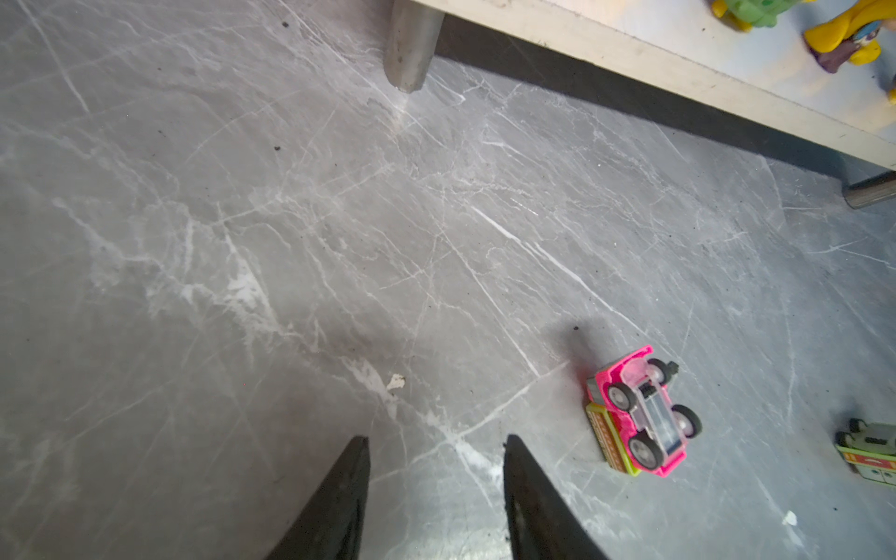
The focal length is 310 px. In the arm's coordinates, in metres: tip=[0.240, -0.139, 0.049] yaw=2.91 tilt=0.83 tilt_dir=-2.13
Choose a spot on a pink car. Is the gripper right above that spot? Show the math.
Pink car: pixel (658, 424)
Where the gripper would land: (402, 435)
Error right in the image ≈ 0.103 m
Error up in the image ≈ 0.003 m
Image right, in the arm's axes = (cos(yaw), sin(yaw)) = (cos(2.91), sin(2.91)) = (-0.973, 0.230)
Image up, in the arm's axes = (-sin(yaw), cos(yaw)) = (-0.230, -0.973)
Move = error right × image right + error up × image up = 0.103 × (-0.973, 0.230) + 0.003 × (-0.230, -0.973) = (-0.101, 0.021) m
Goal = tip + move = (0.240, -0.139) + (-0.101, 0.021) = (0.139, -0.118) m
Length of the move = √((-0.101)² + 0.021²) = 0.103 m
Lined up (within 0.02 m)? 0.103 ≥ 0.02, so no
